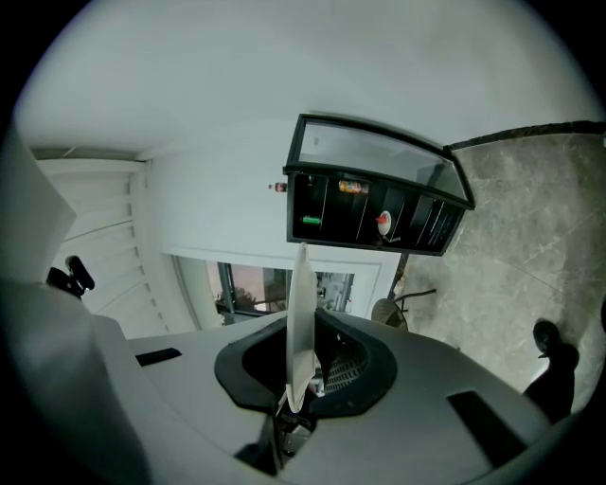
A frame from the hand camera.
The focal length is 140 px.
how much behind the surface at (375, 115) is the surface at (263, 310) 114.6 centimetres
Which is more close to camera, the surface at (278, 256) or the surface at (288, 359)? The surface at (288, 359)
Report the depth value at the surface at (427, 201). 70.3 centimetres
how far away is the surface at (347, 127) from the camera in this shot 59.6 centimetres
Guess how far the surface at (412, 125) is from the lens. 53.3 centimetres
How far from the surface at (427, 201) is the surface at (412, 125)? 43.9 centimetres
Not the pixel distance, the real one: how far is the surface at (288, 359) from the surface at (347, 127)? 85.6 centimetres
dist the surface at (375, 115) to the surface at (263, 310)? 208.9 centimetres
